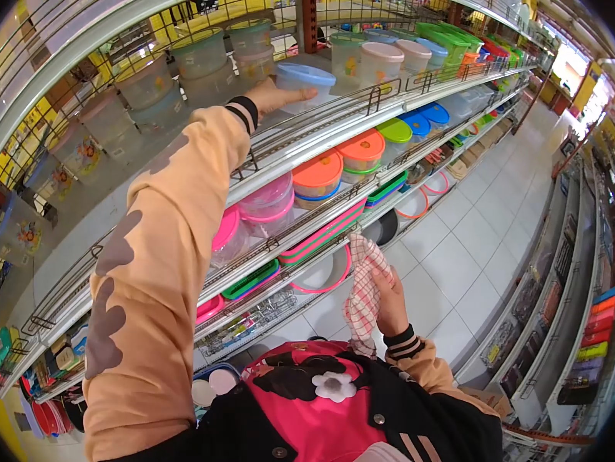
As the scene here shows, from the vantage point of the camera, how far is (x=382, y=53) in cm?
34.0

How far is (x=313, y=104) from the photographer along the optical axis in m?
0.349

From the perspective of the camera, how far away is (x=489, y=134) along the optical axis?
1740 mm

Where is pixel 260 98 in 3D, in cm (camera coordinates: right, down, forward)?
(-6.1, -17.8, 27.6)

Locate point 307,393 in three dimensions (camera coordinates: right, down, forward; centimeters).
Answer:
(0.1, 18.1, 21.8)

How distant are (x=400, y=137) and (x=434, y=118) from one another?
26.3cm

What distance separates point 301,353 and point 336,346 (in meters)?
0.139

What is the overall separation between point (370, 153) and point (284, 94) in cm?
38.2

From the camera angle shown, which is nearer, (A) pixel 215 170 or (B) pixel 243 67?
(A) pixel 215 170

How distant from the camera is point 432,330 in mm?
1298

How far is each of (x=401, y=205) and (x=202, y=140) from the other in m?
1.384

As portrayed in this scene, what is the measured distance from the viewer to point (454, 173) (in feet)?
5.201

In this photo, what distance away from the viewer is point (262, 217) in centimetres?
53.8

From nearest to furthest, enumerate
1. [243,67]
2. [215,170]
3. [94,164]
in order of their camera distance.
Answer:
[215,170], [94,164], [243,67]

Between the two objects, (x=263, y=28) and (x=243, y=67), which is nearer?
(x=263, y=28)

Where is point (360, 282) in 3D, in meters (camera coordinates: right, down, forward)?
(0.093, 0.088, 0.395)

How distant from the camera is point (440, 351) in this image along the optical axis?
4.000 ft

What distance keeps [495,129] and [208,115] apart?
281.4cm

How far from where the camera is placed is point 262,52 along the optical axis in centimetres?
43.5

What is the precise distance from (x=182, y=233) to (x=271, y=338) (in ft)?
4.153

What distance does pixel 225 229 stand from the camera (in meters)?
0.497

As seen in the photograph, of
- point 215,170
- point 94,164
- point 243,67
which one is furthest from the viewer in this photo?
point 243,67
